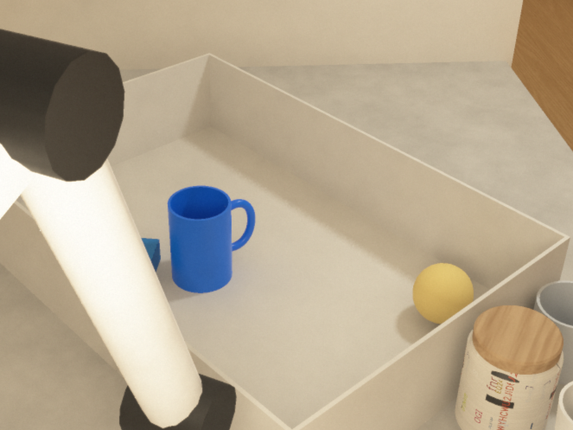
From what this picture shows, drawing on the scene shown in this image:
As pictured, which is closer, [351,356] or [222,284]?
[351,356]

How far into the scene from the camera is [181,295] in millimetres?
1016

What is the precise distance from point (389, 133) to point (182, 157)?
0.315 metres

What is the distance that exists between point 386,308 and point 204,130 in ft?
1.532

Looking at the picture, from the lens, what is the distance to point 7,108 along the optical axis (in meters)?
0.362

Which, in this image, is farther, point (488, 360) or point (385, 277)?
point (385, 277)

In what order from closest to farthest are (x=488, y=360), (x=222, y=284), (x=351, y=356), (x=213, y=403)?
(x=213, y=403), (x=488, y=360), (x=351, y=356), (x=222, y=284)

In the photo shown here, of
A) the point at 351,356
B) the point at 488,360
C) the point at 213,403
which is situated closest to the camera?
the point at 213,403

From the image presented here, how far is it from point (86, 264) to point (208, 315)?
1.777 feet

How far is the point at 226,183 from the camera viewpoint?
1212mm

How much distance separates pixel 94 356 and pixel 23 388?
7.8cm

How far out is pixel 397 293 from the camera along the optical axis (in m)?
1.026

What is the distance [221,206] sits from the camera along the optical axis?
1.022m

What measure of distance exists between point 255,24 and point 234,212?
1.493 ft

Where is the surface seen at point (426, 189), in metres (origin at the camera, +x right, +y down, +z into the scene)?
(0.166, -0.031, 1.051)

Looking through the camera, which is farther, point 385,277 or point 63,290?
point 385,277

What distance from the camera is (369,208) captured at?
1.142 m

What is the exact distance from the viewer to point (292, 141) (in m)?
1.208

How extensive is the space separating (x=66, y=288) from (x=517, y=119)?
0.781 metres

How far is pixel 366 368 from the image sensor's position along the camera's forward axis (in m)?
0.925

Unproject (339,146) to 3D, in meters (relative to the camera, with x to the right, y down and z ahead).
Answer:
(0.068, -0.088, 1.140)

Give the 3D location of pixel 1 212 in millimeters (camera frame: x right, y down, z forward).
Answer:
(-125, -1, 392)

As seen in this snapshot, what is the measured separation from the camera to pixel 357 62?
5.066ft
